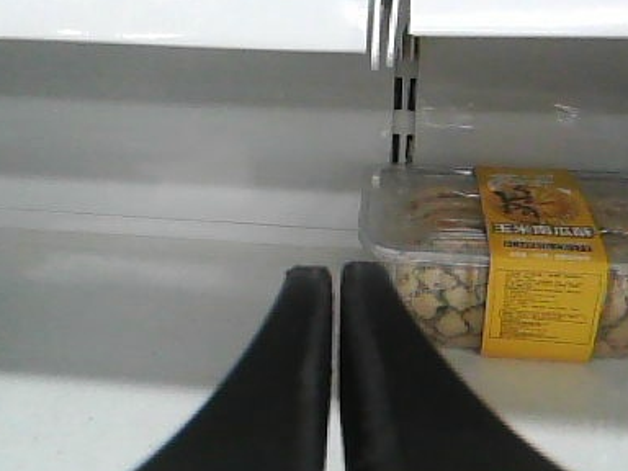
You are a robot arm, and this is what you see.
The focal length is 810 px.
Before I do anything, I need to know how wide the yellow label seen at x=548, y=272 is. Answer in mm. Number only.

71

Checking: how far is the yellow label seen at x=548, y=272 from my camera right now (mm)? Number only.

514

Could you tell me how long the yellow label seen at x=548, y=272 is in the real world (mm)? Number only.

144

